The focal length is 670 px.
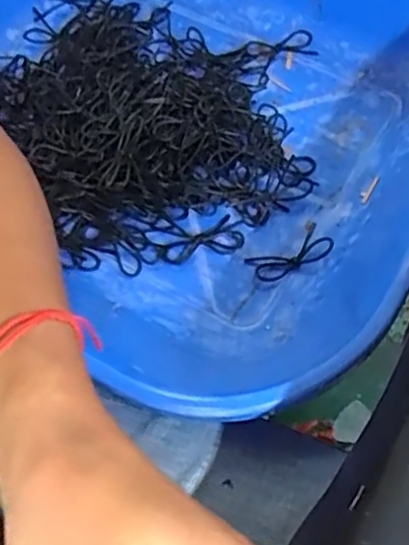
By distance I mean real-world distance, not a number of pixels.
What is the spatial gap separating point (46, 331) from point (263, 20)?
58.1 centimetres

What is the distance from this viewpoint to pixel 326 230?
593 mm

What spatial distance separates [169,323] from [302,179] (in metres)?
0.182

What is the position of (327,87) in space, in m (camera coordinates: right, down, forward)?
(0.128, -0.192, 0.680)

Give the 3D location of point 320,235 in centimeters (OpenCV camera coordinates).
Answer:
(10.4, -3.3, 59.2)

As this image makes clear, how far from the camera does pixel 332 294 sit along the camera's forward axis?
552 millimetres

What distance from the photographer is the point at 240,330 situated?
1.850ft

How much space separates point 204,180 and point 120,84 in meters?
0.126

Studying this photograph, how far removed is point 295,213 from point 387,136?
0.119 m

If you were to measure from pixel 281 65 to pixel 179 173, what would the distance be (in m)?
0.189

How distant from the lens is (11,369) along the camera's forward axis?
232 mm

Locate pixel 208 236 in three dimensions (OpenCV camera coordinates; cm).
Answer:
(0.5, -3.2, 60.3)

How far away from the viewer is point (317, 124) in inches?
25.69

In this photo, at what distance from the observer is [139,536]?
0.608 ft

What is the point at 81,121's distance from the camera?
2.069 feet

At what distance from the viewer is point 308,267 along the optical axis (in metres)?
0.575

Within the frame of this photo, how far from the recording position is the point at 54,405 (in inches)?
8.54
